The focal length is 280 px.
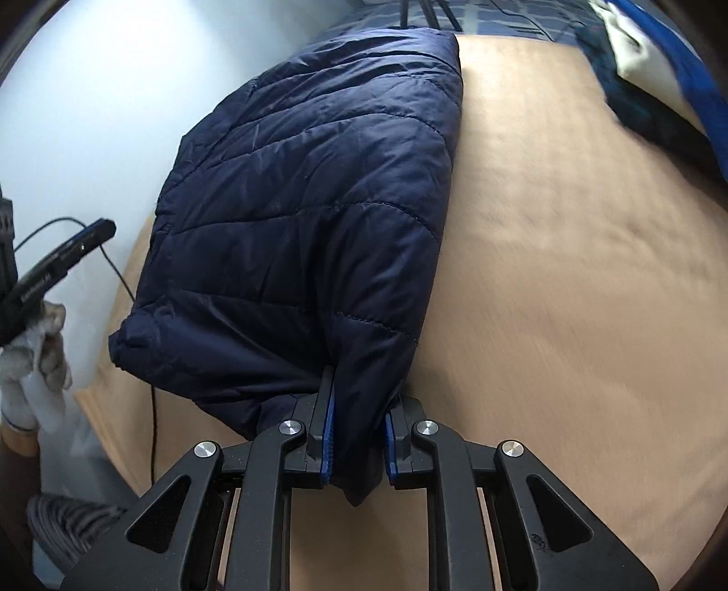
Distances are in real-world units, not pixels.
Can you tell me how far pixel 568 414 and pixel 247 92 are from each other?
38.0 cm

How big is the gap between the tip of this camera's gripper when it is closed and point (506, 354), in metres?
0.082

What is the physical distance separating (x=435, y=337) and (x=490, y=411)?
54 mm

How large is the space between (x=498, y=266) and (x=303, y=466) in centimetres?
15.1

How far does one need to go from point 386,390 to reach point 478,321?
85 millimetres

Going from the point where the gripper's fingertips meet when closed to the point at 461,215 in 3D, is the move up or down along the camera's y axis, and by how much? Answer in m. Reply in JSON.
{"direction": "up", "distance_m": 0.096}

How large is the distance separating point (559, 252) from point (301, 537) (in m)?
0.257

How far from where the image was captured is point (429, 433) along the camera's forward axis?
0.076 meters

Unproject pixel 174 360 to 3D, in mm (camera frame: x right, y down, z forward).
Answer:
(-112, 36, 144)

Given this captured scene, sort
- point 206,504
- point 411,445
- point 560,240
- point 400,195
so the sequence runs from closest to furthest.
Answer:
point 206,504 → point 411,445 → point 400,195 → point 560,240

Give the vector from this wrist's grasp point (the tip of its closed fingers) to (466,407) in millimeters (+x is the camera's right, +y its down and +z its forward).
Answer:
(58, 21, 6)

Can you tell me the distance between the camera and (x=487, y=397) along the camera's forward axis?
5.22 inches

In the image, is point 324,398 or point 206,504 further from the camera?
point 324,398

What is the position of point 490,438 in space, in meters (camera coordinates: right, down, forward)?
(0.071, 0.072, 0.123)

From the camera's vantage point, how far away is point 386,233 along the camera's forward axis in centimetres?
10.6

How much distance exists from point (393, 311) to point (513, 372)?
0.087 m

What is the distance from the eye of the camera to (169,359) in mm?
144

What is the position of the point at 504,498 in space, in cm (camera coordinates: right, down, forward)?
(4.0, 5.3, 5.3)

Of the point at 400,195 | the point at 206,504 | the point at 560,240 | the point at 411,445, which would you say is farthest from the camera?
the point at 560,240

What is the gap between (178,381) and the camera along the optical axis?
0.477 ft

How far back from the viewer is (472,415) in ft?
0.433

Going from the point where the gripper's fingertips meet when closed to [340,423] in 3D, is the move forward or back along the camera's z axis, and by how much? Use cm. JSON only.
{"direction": "back", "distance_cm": 3.5}

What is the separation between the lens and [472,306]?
0.504ft

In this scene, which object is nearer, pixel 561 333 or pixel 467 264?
pixel 561 333

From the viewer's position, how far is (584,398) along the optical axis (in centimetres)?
11.3

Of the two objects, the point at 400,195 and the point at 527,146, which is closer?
the point at 400,195

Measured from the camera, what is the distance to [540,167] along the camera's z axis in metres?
0.167
